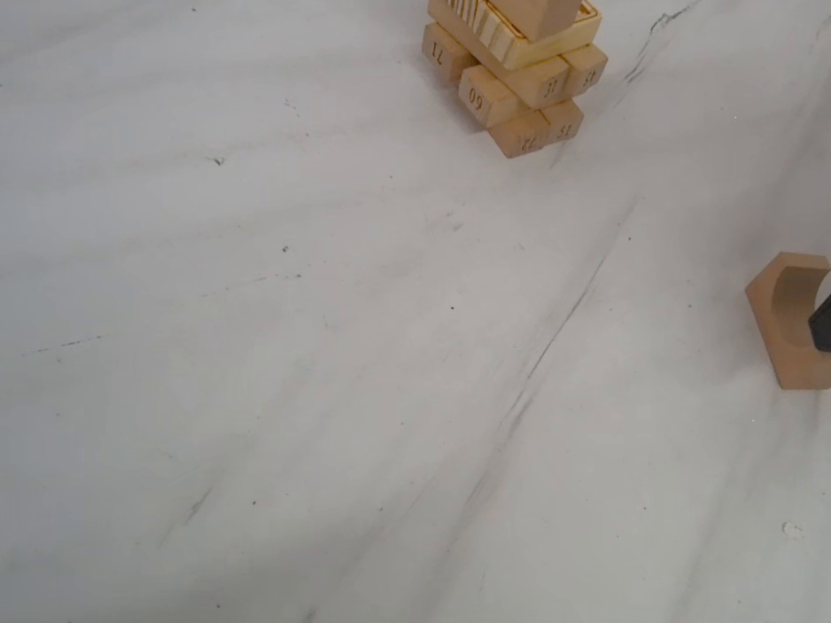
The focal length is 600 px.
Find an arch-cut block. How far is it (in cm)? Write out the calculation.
Pixel: (784, 289)
Edges: (779, 255), (826, 388)
Size in the image = √((826 - 779)² + (388 - 255)²) = 141 px
Real size ≈ 6.7 cm
Distance from the camera = focal length · real size / size in the image = 600 · 6.7 / 141 = 28.5 cm
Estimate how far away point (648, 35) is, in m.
0.414
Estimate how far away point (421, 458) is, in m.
0.232
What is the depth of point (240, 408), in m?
0.222
